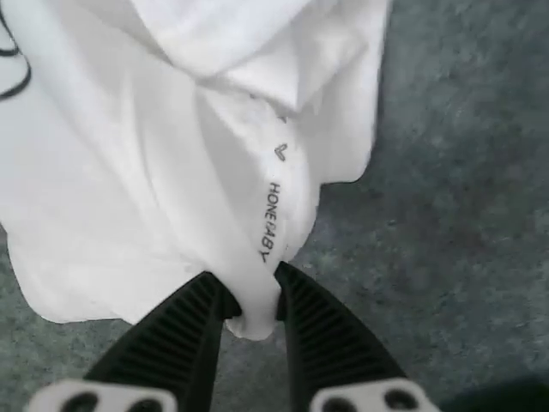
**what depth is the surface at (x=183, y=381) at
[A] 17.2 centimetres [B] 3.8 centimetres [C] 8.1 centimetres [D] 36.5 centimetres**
C

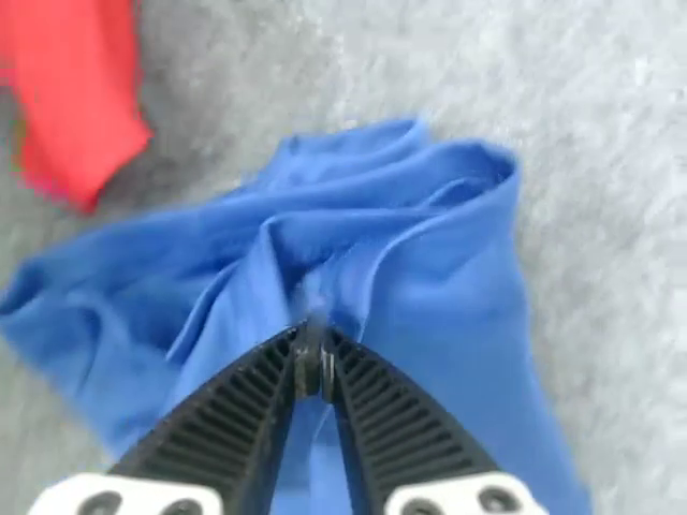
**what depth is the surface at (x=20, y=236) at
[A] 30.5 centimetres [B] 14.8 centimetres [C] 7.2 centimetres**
B

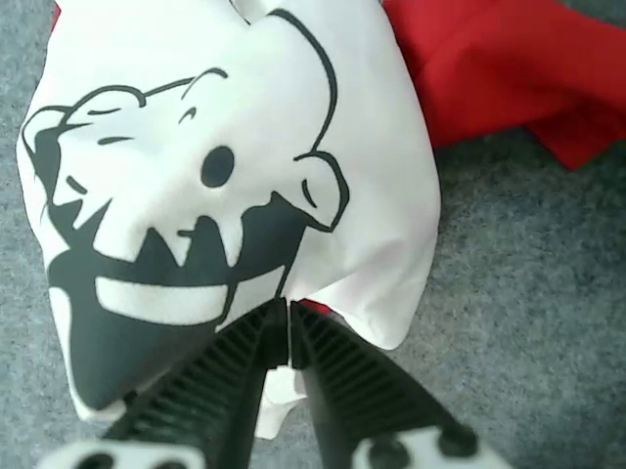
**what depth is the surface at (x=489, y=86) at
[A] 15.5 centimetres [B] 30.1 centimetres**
A

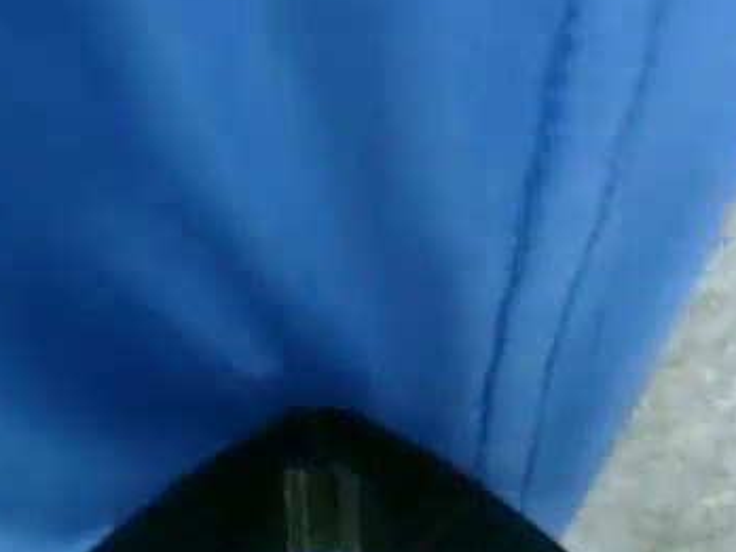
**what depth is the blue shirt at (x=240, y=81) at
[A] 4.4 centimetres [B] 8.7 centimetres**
B

